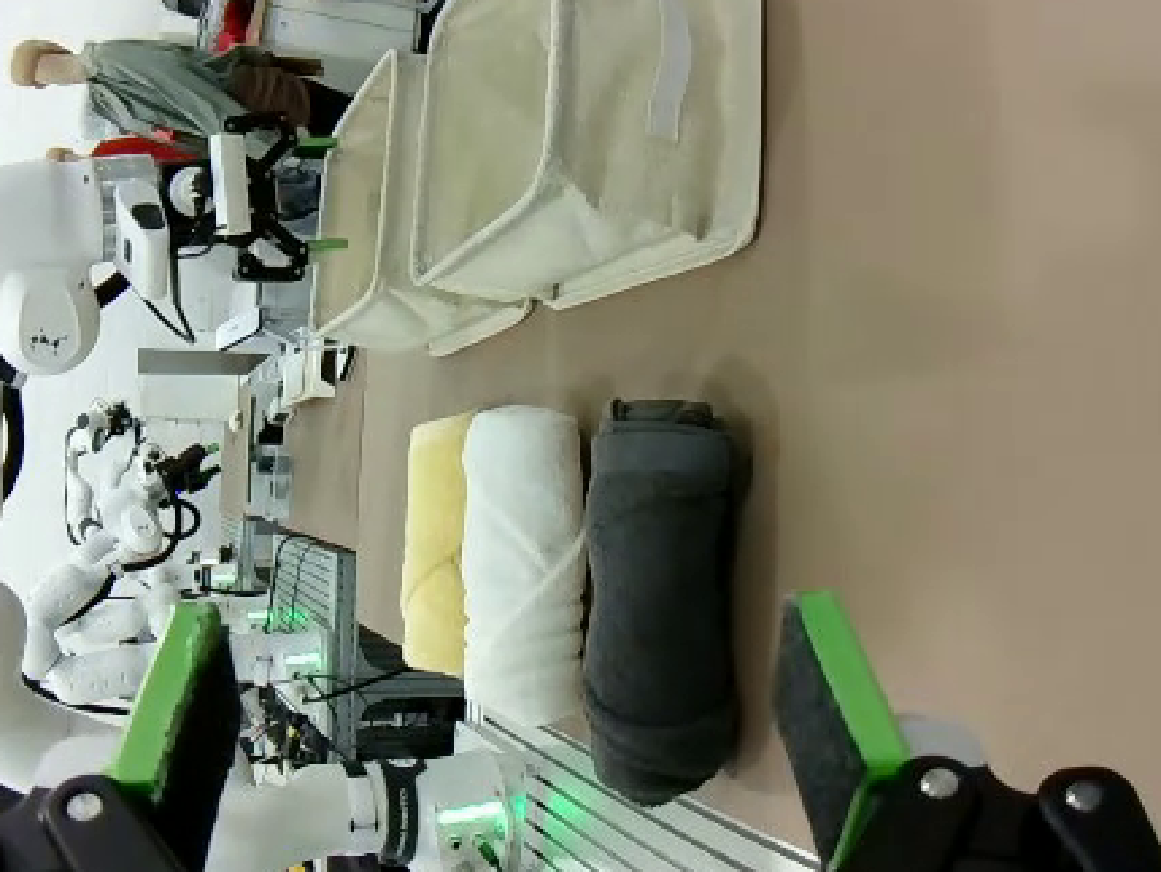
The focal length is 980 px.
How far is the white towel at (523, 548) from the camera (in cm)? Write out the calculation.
Real size ≈ 21.1 cm
Opposite edges: (523, 409), (523, 722)
Size in the image = 722 - 409 = 313 px
Distance from the camera = focal length × real size / size in the image = 980 × 21.1 / 313 = 66.1 cm
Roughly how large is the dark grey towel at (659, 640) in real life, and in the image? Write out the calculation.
Real size ≈ 21.1 cm
Opposite edges: (655, 402), (663, 799)
Size in the image = √((663 - 655)² + (799 - 402)²) = 397 px
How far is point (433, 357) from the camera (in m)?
1.070
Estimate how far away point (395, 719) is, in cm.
215.2
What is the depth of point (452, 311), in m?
0.812
